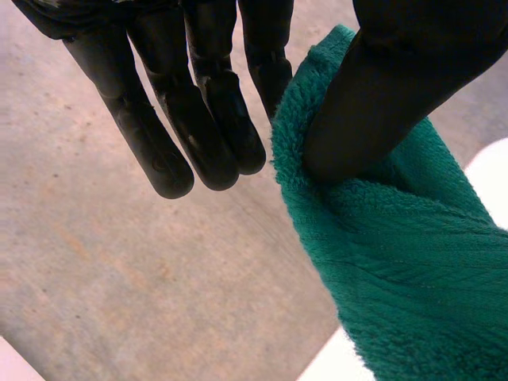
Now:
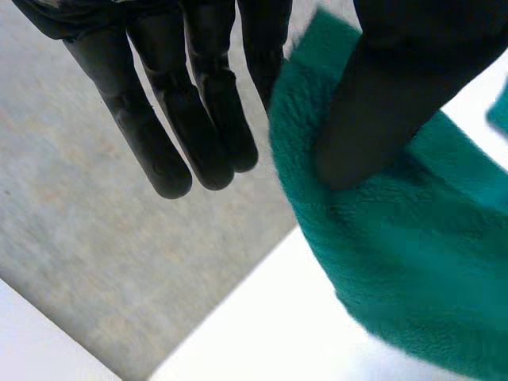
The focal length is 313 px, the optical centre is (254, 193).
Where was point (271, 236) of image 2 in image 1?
[310, 346]
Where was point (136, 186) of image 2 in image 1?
[189, 305]
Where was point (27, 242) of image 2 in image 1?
[92, 363]
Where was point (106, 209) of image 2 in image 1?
[163, 328]
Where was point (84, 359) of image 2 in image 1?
out of view
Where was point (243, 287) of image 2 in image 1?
out of view
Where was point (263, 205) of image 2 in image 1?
[302, 316]
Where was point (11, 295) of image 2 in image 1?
out of view
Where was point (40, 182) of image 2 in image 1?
[107, 305]
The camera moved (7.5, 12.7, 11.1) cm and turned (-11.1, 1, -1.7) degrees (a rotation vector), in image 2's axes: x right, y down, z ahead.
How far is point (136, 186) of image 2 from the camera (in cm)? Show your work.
In image 1: (189, 305)
Lens distortion: small
Without the rotation = (189, 305) rotated by (11.1, -1, 1.7) degrees = (184, 239)
Shift in y = 239 − 186 = 53 px
Pixels from centre = 239 − 193 = 46 px
Depth = (focal length × move down − pixels from centre × move ahead) ÷ shift = (313 × 12.7 − 46 × 11.1) ÷ 53 = (3975.1 − 510.6) ÷ 53 = 3464.5 ÷ 53 = 65.4 cm
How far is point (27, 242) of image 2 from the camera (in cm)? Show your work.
In image 1: (92, 363)
Lens distortion: small
Without the rotation = (92, 363) rotated by (11.1, -1, 1.7) degrees = (94, 288)
Shift in x = 94 − 27 = 67 px
Pixels from centre = 94 − 254 = -160 px
Depth = (focal length × move right − pixels from centre × move ahead) ÷ shift = (313 × 7.5 − (-160) × 11.1) ÷ 67 = (2347.5 − (-1776)) ÷ 67 = 4123.5 ÷ 67 = 61.5 cm
